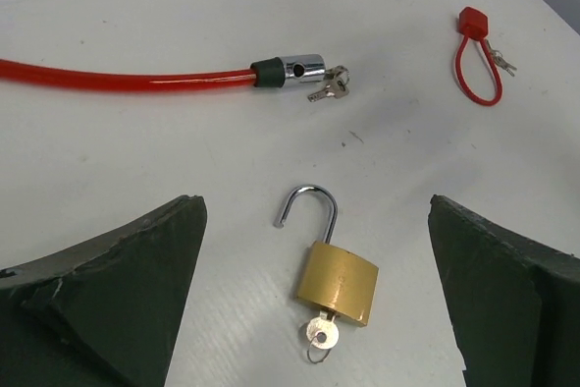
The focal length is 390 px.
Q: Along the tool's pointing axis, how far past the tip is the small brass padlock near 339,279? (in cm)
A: About 1.4 centimetres
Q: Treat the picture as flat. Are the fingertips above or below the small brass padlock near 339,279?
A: Above
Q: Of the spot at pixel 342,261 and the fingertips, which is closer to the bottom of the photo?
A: The spot at pixel 342,261
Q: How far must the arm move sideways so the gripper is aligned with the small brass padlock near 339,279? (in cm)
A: Right by 1.5 centimetres
